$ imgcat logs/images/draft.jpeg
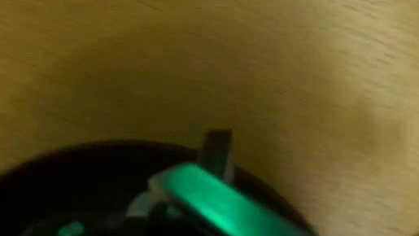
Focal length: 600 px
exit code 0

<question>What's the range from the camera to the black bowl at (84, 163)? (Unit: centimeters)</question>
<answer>23.9</answer>
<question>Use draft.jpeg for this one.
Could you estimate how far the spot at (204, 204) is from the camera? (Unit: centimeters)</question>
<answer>10.6</answer>
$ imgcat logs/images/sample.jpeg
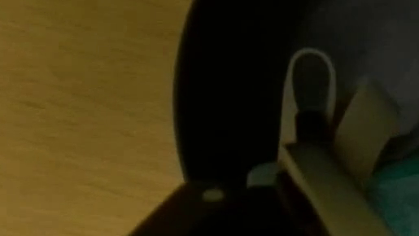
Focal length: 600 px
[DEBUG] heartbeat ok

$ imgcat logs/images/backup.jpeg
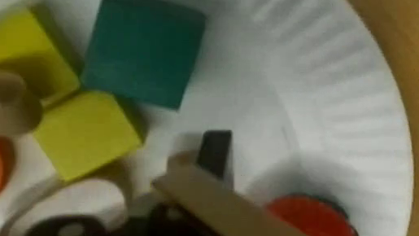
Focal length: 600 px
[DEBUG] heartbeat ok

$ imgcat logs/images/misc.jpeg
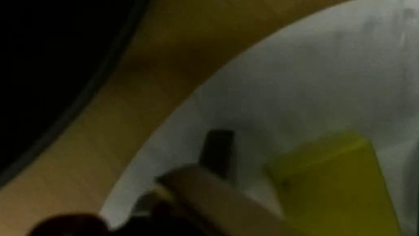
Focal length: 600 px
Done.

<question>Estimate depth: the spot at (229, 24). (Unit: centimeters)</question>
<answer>17.0</answer>
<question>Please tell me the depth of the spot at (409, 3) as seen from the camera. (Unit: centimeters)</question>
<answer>15.4</answer>
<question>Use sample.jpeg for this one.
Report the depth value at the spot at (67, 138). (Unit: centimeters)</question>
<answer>26.5</answer>
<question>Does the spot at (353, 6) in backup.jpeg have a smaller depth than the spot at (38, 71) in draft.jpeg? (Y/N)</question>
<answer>Y</answer>
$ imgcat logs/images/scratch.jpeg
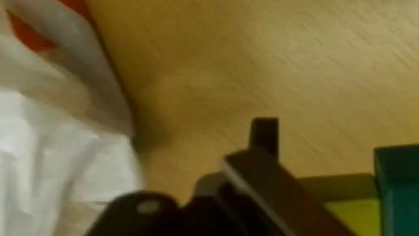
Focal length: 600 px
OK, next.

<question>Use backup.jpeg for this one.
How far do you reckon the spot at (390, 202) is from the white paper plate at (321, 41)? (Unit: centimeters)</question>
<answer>7.2</answer>
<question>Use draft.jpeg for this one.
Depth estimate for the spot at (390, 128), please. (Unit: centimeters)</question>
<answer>27.5</answer>
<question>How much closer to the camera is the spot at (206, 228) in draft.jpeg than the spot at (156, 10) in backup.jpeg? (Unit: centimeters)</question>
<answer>9.4</answer>
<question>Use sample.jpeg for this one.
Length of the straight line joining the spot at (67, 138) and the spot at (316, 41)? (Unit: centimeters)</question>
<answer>11.4</answer>
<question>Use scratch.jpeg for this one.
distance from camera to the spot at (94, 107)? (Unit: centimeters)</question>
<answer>33.0</answer>
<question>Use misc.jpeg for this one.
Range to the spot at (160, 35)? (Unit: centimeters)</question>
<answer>17.2</answer>
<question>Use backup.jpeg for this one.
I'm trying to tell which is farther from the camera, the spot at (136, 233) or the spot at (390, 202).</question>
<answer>spot at (390, 202)</answer>
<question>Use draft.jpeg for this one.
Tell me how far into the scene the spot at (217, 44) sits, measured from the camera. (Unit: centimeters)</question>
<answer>28.0</answer>
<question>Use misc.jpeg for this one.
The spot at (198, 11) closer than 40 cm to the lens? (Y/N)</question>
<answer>Y</answer>
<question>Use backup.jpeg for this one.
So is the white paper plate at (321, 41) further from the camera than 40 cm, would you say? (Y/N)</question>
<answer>N</answer>
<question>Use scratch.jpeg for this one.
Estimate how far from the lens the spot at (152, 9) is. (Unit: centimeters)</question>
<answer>35.3</answer>
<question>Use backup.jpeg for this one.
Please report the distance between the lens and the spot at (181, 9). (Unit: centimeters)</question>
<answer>20.6</answer>
